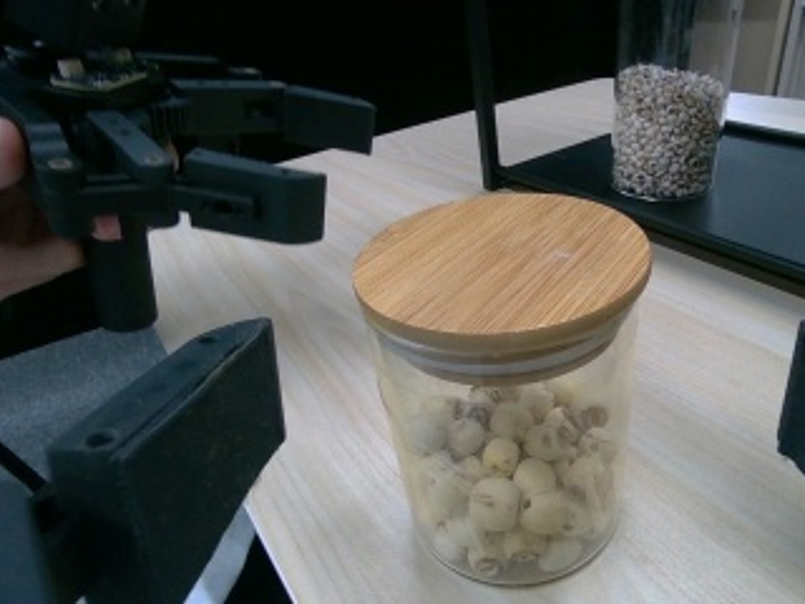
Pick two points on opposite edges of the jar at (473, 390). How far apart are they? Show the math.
Real size ≈ 5.9 cm
Edge pixels: (378, 390), (627, 390)
Size in the image = 627 - 378 = 249 px
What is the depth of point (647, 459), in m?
0.184
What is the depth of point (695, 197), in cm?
34.0
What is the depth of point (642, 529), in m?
0.162
